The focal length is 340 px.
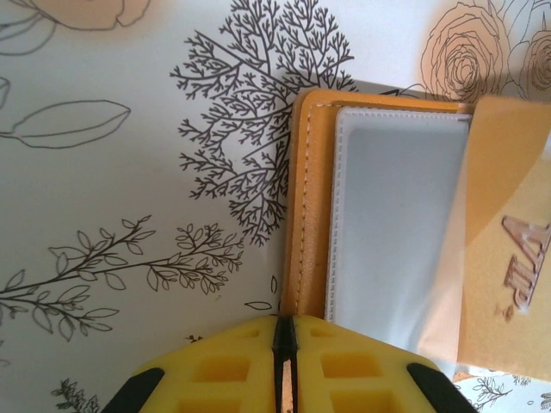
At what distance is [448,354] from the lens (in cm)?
11.0

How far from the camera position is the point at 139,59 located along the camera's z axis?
0.068 m

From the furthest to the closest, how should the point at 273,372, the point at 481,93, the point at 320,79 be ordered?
the point at 481,93
the point at 320,79
the point at 273,372

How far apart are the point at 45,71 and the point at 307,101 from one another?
2.15 inches

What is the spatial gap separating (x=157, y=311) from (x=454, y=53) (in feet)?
0.367

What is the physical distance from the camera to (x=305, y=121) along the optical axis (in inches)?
3.27

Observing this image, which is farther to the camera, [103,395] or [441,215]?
[441,215]

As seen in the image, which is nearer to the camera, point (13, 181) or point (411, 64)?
point (13, 181)

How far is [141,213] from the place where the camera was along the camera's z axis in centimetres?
7.3

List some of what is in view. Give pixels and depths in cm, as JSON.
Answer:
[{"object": "card holder", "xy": [306, 206], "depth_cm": 8.7}]

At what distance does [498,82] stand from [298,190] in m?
0.084

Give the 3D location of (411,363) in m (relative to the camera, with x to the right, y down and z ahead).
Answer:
(0.025, 0.030, 0.063)

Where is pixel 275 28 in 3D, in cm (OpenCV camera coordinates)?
(-0.1, -4.2, 7.8)

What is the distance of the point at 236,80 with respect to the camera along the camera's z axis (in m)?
0.076

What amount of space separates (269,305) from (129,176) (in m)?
0.049

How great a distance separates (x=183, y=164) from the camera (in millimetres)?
75

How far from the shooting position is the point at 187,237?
0.079 meters

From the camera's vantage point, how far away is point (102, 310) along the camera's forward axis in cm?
7.4
